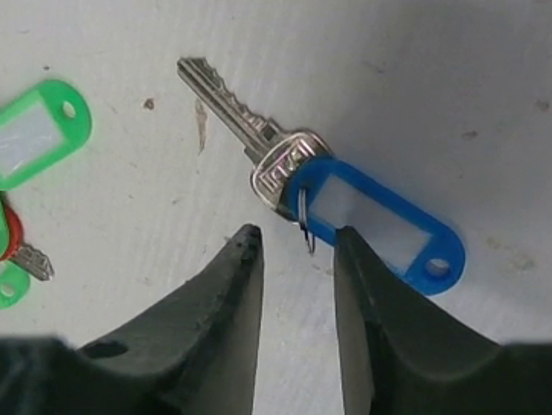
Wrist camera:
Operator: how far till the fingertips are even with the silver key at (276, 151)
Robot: 0.020 m
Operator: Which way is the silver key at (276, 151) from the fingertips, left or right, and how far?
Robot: 0.006 m to the left
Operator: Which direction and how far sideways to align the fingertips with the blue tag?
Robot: 0.029 m to the right
